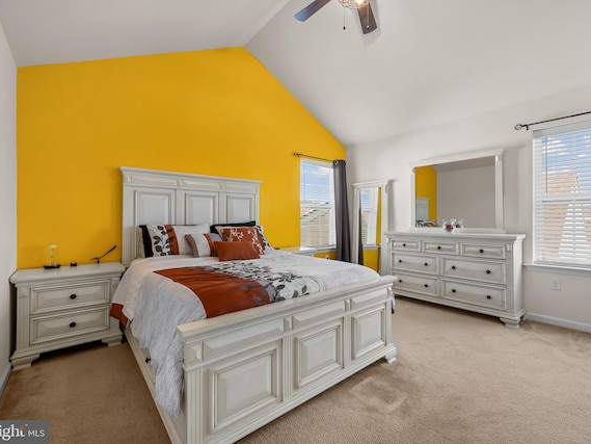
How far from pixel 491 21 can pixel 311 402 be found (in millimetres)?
3441

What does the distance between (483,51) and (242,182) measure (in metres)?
3.00

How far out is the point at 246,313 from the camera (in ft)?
4.97

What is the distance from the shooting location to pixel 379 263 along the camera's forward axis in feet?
15.6

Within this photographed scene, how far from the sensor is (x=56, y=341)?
8.14ft

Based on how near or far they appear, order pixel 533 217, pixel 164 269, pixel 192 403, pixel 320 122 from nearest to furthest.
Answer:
pixel 192 403 < pixel 164 269 < pixel 533 217 < pixel 320 122

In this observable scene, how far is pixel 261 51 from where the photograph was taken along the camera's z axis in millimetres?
4020

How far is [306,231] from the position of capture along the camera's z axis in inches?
186

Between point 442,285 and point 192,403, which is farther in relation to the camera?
point 442,285

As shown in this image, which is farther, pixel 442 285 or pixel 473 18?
pixel 442 285

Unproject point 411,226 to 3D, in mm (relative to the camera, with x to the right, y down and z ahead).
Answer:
(1699, 61, 4218)

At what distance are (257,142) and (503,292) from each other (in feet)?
11.5

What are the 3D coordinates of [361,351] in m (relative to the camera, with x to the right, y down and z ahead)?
(0.48, 0.94, 2.11)

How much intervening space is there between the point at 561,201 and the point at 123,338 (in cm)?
459

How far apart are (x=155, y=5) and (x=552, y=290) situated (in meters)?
4.61

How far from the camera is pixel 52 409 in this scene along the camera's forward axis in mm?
1833

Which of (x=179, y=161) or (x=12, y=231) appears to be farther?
(x=179, y=161)

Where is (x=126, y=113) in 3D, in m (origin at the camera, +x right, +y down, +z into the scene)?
(-1.77, -1.13, 3.19)

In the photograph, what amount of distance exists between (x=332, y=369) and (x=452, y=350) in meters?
1.24

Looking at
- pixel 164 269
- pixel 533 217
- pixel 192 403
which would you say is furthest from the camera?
pixel 533 217

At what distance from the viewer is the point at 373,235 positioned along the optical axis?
187 inches

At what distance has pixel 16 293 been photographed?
240 cm

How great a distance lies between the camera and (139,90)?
327cm
